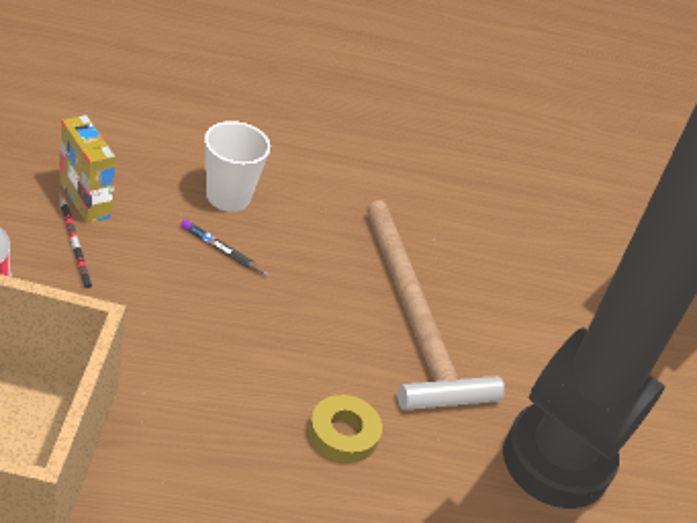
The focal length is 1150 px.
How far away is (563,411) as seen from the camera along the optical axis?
1068mm

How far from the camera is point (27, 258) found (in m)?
1.22

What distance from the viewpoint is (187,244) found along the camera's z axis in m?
1.29

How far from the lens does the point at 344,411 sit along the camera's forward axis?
3.742 feet

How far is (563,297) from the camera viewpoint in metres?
1.35
